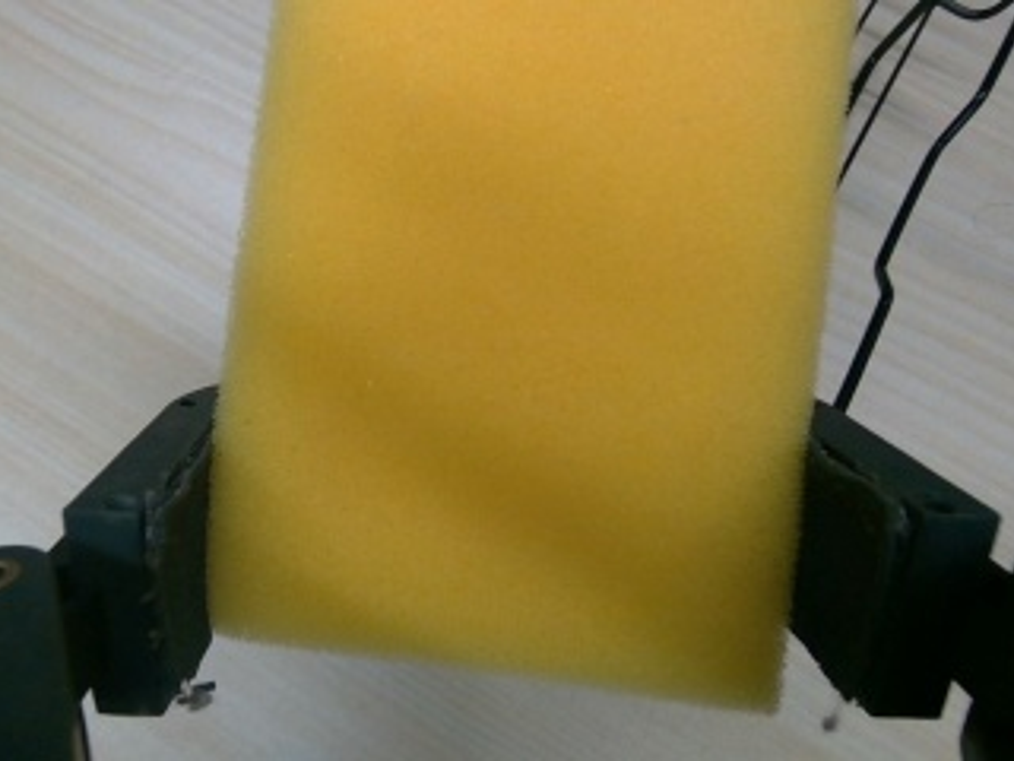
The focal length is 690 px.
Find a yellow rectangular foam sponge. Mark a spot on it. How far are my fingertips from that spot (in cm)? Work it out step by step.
Where the fingertips would meet: at (483, 433), depth ≈ 11.2 cm
Yellow rectangular foam sponge: at (511, 420), depth ≈ 7.8 cm
Forward = object depth − fingertip depth = 7.8 − 11.2 = -3.4 cm
Right of the fingertips ≈ 0.0 cm
Down from the fingertips ≈ -0.4 cm
Distance = √(forward² + right² + down²) = √((-3.4)² + 0.0² + (-0.4)²) = 3.4 cm
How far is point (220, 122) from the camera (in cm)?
24.8
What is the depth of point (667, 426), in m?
0.08
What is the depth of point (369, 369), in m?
0.08
